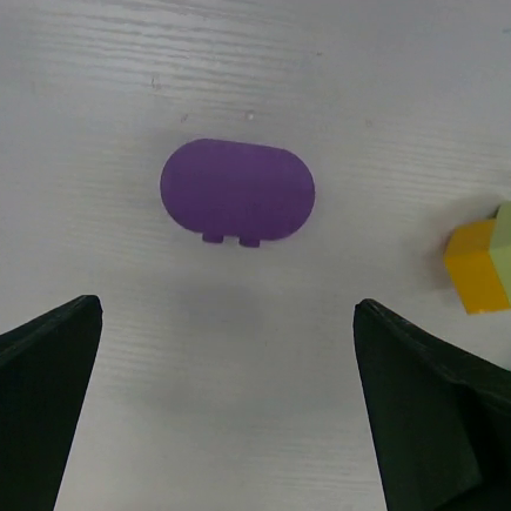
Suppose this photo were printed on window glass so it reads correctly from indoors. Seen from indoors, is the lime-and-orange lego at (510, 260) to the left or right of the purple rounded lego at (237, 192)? right
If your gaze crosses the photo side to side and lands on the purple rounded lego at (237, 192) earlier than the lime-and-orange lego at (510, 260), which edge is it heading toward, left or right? right
